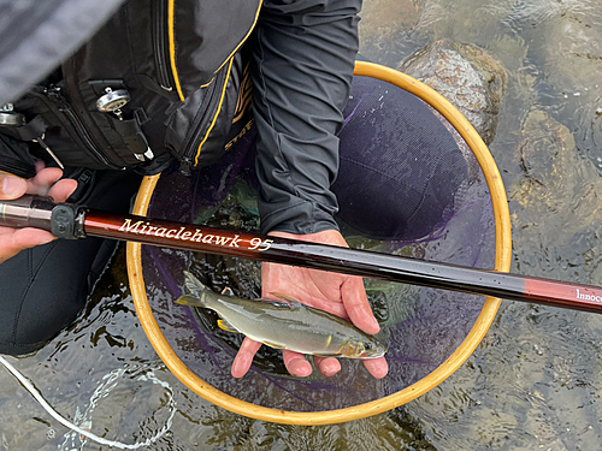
[request] how wide would u say the net hoop is
1) 659 mm
2) 207 mm
3) 370 mm
[reply] 3
[request] So how long's the fish at (284, 324)?
1) 199 mm
2) 521 mm
3) 322 mm
4) 123 mm
[reply] 1
[request] the fish at (284, 324), width
1) 50 mm
2) 19 mm
3) 30 mm
4) 11 mm
[reply] 1
